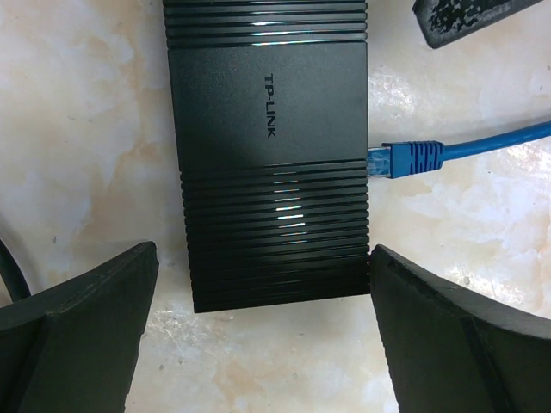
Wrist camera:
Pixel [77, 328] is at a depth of 86mm.
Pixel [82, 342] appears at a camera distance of 88mm.
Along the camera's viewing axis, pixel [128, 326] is 117mm out.
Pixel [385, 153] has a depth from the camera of 142mm.
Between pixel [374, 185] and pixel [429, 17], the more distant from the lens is pixel [374, 185].
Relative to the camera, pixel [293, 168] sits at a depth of 127mm.
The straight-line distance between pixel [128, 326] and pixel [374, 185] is 110mm.
